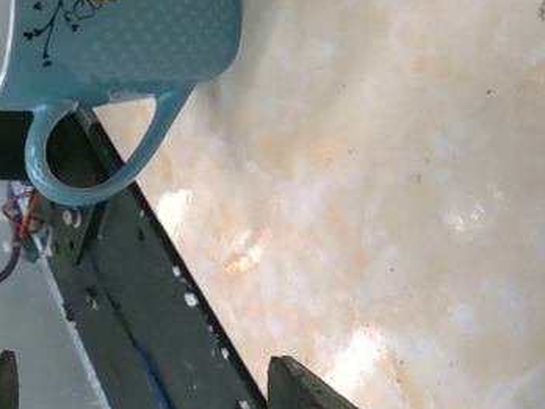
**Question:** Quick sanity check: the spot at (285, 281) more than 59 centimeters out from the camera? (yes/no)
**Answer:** No.

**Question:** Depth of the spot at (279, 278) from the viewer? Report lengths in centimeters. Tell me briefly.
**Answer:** Around 28.1 centimeters.

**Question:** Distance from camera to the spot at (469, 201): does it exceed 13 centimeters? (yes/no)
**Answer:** Yes.

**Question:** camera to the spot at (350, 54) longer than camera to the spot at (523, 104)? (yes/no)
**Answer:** Yes.

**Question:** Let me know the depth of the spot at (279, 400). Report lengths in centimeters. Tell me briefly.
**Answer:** Roughly 13.6 centimeters.

